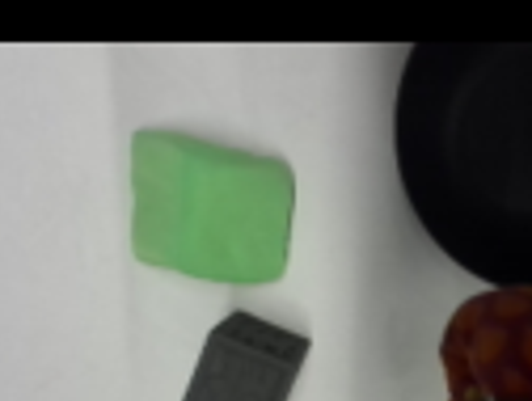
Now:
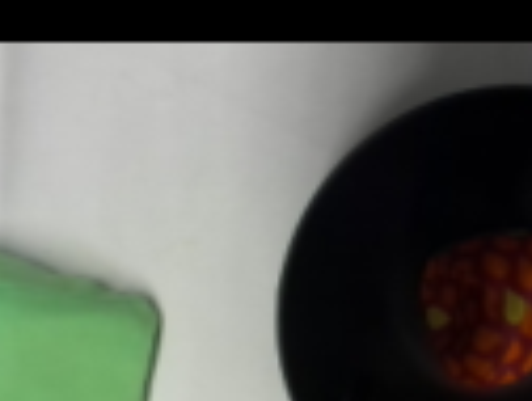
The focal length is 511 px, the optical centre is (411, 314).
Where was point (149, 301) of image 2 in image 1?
[286, 164]
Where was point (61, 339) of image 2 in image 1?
[237, 187]
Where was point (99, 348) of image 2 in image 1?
[260, 195]
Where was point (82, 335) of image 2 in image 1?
[249, 184]
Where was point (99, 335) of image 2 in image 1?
[259, 185]
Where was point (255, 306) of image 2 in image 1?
[361, 162]
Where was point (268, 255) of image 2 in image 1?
[368, 121]
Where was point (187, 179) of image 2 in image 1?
[304, 67]
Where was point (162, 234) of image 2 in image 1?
[289, 112]
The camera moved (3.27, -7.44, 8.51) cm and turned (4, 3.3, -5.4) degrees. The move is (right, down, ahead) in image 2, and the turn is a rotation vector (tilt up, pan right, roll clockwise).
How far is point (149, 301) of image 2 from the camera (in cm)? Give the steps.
Match in image 1: (286, 164)
Lens distortion: small
With the camera's turn undone = (286, 164) rotated by (-4, -3.3, 5.4) degrees = (270, 188)
Disparity in x = 270 - 149 = 121 px
Pixels from centre = 270 - 411 = -141 px
Depth = (focal length * move right - pixels from centre * move ahead) / disparity = (511 * 3.27 - (-141) * 8.51) / 121 = (1670.97 - (-1199.91)) / 121 = 2870.88 / 121 = 23.7 cm
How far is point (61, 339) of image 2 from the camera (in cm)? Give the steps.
Match in image 1: (237, 187)
Lens distortion: small
With the camera's turn undone = (237, 187) rotated by (-4, -3.3, 5.4) degrees = (218, 205)
Disparity in x = 218 - 61 = 157 px
Pixels from centre = 218 - 411 = -193 px
Depth = (focal length * move right - pixels from centre * move ahead) / disparity = (511 * 3.27 - (-193) * 8.51) / 157 = (1670.97 - (-1642.43)) / 157 = 3313.4 / 157 = 21.1 cm
